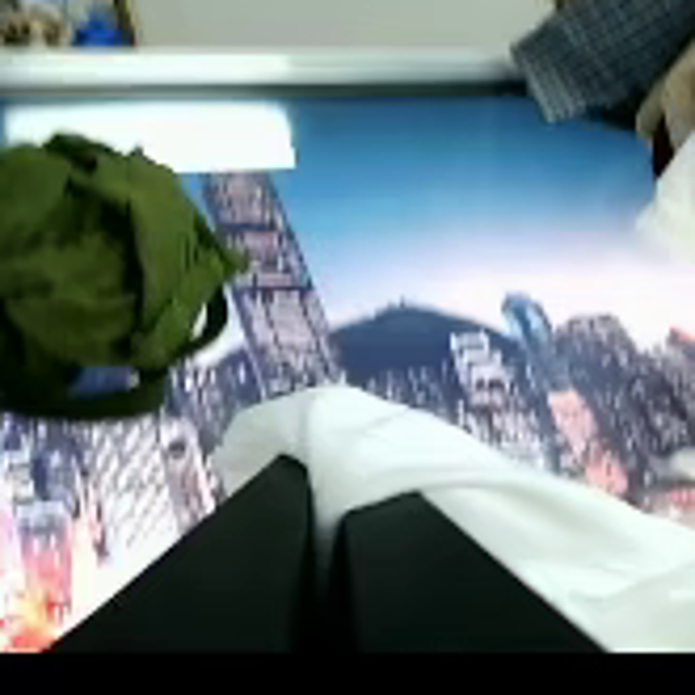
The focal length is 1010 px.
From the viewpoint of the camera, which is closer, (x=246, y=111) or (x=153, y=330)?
(x=153, y=330)

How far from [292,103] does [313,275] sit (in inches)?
10.05

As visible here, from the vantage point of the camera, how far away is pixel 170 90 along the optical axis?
1.078 meters

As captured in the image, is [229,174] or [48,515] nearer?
[48,515]

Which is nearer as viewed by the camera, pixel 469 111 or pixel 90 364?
pixel 90 364

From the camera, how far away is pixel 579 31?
4.046 feet

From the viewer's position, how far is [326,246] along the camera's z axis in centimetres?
98.6

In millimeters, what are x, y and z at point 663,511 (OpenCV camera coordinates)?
(270, 141, 884)

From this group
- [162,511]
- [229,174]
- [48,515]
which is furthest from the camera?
[229,174]

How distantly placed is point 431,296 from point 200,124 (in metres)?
0.307

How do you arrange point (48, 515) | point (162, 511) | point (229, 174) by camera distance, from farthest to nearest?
1. point (229, 174)
2. point (48, 515)
3. point (162, 511)

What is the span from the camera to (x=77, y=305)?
730 mm

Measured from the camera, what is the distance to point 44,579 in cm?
12.1

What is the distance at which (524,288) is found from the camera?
3.363 ft

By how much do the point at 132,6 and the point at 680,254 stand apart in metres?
0.676

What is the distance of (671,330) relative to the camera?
1.039 meters

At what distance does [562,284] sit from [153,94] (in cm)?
47.2

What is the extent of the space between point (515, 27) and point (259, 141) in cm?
45.8

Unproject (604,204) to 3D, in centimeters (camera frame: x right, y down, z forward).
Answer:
(28.7, -16.1, 114.3)

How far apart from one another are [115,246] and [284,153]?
0.337m

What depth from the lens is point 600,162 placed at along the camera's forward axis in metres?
1.189

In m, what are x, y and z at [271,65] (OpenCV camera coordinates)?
(-0.085, -0.318, 1.127)

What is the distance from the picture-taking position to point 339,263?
3.206ft
